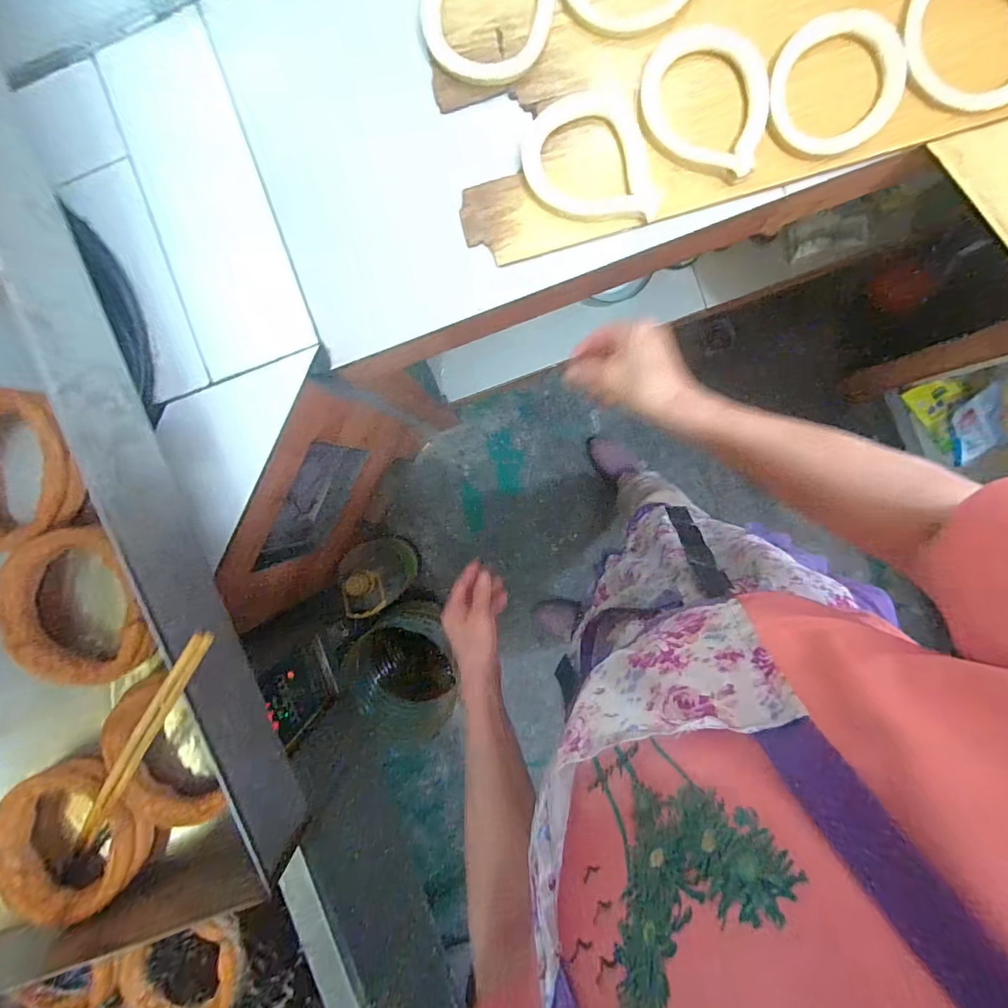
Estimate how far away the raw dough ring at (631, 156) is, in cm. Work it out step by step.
Opposite edges: (520, 157), (647, 157)
Actual size ≈ 15.3 cm
Apparent size = 647 - 520 = 127 px
Focal length ≈ 470 px
Distance from the camera = focal length · actual size / apparent size = 470 · 15.3 / 127 = 56.6 cm
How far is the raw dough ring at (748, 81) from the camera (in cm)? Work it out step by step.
Opposite edges: (707, 24), (707, 171)
Actual size ≈ 17.4 cm
Apparent size = 171 - 24 = 147 px
Distance from the camera = focal length · actual size / apparent size = 470 · 17.4 / 147 = 55.6 cm
